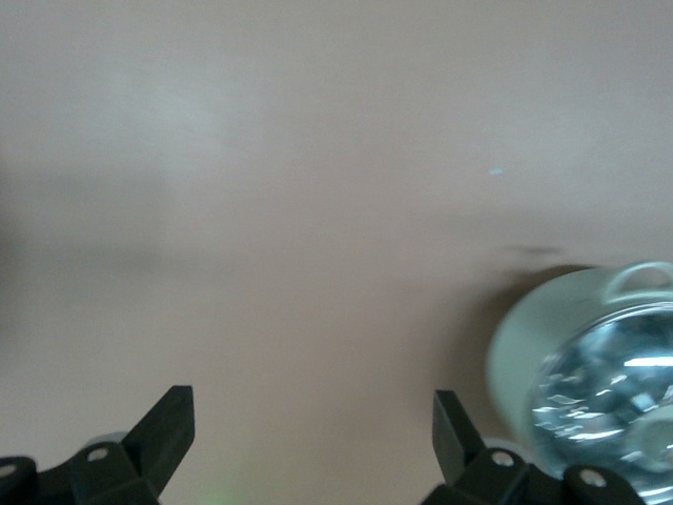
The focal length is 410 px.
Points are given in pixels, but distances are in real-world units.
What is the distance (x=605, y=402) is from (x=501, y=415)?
16.7 centimetres

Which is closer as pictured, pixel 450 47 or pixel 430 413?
pixel 450 47

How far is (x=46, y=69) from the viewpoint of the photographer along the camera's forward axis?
48.0 centimetres

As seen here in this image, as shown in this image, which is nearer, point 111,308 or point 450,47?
point 450,47

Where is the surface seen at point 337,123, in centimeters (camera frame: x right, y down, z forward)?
(-0.3, -15.9, 48.5)

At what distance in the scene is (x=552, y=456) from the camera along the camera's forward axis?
41.0 centimetres

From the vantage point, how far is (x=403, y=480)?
0.589 metres

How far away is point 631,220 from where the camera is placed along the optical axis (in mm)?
500

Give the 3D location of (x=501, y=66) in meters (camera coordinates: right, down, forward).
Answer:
(0.186, -0.219, 0.466)

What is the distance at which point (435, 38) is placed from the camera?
0.461m

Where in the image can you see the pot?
(589, 368)

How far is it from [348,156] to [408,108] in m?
0.089

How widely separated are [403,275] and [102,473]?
0.450 metres

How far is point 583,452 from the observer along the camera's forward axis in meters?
0.421

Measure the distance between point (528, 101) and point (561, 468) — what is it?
402 mm

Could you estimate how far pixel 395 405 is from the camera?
0.564 m

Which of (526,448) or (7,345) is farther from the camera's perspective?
(7,345)

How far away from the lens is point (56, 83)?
48.3 cm
